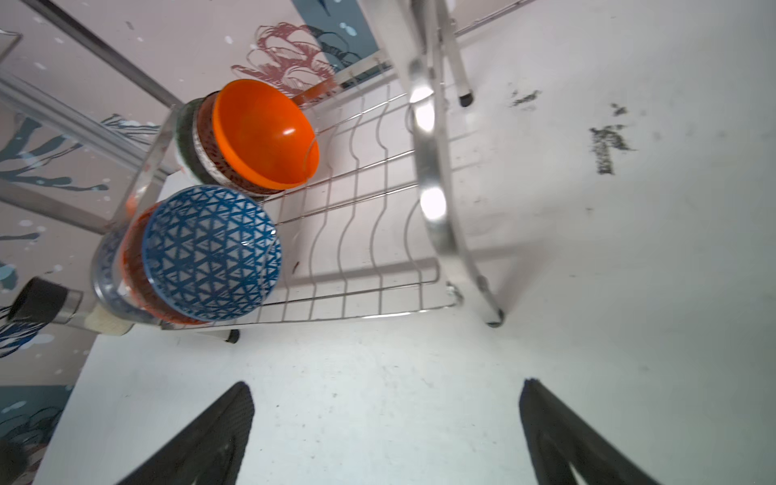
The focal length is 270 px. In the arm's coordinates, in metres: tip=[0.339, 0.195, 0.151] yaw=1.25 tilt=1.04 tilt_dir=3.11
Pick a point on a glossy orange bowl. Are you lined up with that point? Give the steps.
Glossy orange bowl: pixel (265, 134)
Going straight down, the gripper lands at: (467, 396)
Offset right in the image ≈ -0.170 m
Offset up in the image ≈ 0.247 m
Image right, in the arm's axes = (cos(yaw), sin(yaw)) = (cos(1.25), sin(1.25)) = (0.315, 0.949)
Image up, in the arm's axes = (-sin(yaw), cos(yaw)) = (-0.949, 0.315)
Move = offset right · image right + offset up · image up = -0.170 · (0.315, 0.949) + 0.247 · (-0.949, 0.315) = (-0.288, -0.084) m
New position = tip + move = (0.339, 0.195) + (-0.288, -0.084) = (0.051, 0.111) m
Distance to move = √((-0.288)² + (-0.084)²) = 0.300 m
Lined up (within 0.02 m)? 0.300 ≥ 0.02, so no
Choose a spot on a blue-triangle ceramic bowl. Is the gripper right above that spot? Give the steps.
Blue-triangle ceramic bowl: pixel (210, 247)
Going straight down, the gripper lands at: (467, 396)
Offset right in the image ≈ -0.223 m
Offset up in the image ≈ 0.128 m
Image right, in the arm's axes = (cos(yaw), sin(yaw)) = (cos(1.25), sin(1.25)) = (0.315, 0.949)
Image up, in the arm's axes = (-sin(yaw), cos(yaw)) = (-0.949, 0.315)
Move = offset right · image right + offset up · image up = -0.223 · (0.315, 0.949) + 0.128 · (-0.949, 0.315) = (-0.192, -0.171) m
New position = tip + move = (0.339, 0.195) + (-0.192, -0.171) = (0.147, 0.024) m
Distance to move = √((-0.192)² + (-0.171)²) = 0.257 m
Lined up (within 0.02 m)? 0.257 ≥ 0.02, so no
